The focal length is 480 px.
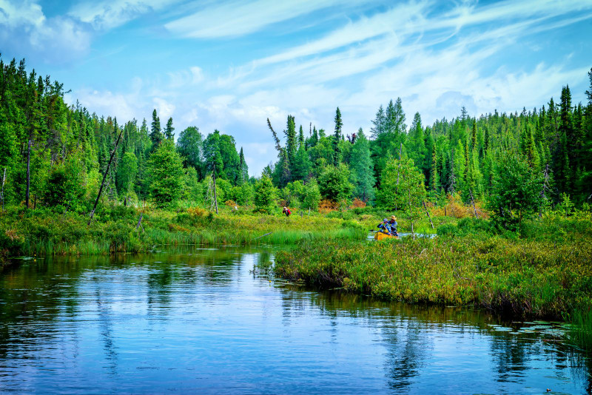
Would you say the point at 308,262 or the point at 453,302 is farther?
the point at 308,262

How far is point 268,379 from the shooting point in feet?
27.7

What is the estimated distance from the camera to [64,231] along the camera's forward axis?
94.8ft

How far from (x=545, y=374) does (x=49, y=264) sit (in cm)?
2210

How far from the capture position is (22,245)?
26.4 m

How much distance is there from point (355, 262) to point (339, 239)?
254 inches

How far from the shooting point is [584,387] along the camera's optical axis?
26.5ft

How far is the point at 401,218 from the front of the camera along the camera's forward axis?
181 feet

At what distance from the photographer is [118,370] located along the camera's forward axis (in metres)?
8.80

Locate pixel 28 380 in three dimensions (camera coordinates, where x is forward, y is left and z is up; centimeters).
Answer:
(805, 444, -304)

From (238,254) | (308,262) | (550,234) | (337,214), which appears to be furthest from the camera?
(337,214)

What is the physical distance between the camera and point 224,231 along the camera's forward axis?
39.3 meters

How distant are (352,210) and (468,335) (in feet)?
193

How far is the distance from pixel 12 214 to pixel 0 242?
7.24 m

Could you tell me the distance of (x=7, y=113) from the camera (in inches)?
2628

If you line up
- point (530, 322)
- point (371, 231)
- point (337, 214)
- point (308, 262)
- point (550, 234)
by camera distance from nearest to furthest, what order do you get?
1. point (530, 322)
2. point (308, 262)
3. point (550, 234)
4. point (371, 231)
5. point (337, 214)

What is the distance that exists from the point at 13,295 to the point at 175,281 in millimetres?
5871

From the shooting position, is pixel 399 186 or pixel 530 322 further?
pixel 399 186

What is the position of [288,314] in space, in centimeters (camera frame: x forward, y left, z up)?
(1377, 22, -331)

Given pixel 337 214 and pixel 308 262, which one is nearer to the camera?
pixel 308 262

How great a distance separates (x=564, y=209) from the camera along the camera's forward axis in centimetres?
4259

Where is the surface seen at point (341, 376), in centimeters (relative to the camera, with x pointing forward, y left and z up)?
(859, -81, -318)

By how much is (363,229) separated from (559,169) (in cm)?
4724
